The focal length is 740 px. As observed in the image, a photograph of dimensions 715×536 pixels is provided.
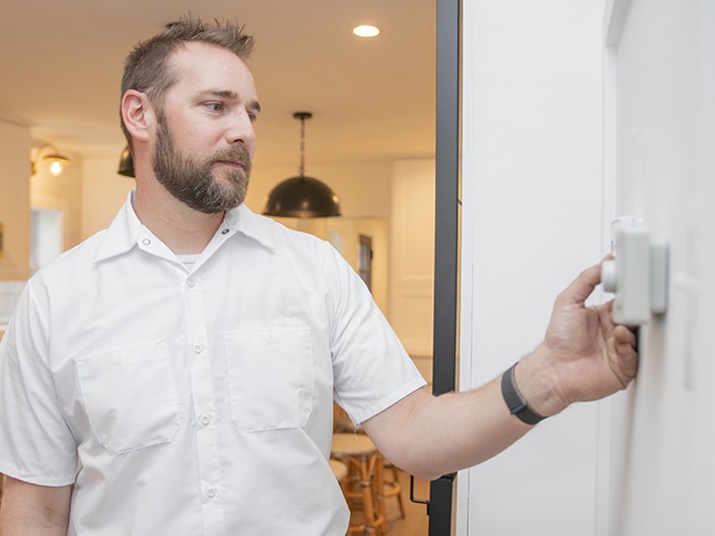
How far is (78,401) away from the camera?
4.05 ft

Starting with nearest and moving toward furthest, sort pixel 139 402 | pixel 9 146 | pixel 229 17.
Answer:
pixel 139 402 → pixel 229 17 → pixel 9 146

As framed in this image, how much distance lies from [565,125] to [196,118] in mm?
628

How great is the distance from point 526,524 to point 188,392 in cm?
61

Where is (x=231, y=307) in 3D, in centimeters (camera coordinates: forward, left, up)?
(130, 22, -7)

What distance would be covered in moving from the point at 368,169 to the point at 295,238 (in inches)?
201

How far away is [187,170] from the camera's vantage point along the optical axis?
1.27 metres

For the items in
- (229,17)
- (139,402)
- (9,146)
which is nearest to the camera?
(139,402)

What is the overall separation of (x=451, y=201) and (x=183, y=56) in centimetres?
54

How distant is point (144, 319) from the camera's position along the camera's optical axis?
4.17ft

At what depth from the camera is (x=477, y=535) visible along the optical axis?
128 centimetres

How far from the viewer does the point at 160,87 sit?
1.33 metres

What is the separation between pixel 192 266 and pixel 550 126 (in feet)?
2.18

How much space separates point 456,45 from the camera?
4.22 feet

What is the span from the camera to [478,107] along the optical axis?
4.21 feet

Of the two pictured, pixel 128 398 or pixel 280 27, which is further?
pixel 280 27

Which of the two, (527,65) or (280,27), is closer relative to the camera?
(527,65)

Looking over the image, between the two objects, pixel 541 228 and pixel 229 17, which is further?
pixel 229 17

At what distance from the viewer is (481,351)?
4.16ft

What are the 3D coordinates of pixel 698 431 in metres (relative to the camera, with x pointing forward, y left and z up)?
(0.41, -0.19, -0.09)

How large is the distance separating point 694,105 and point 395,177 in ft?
18.7

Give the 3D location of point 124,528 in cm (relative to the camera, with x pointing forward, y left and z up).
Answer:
(122, 39, -43)

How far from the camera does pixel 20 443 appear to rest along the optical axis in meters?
1.26
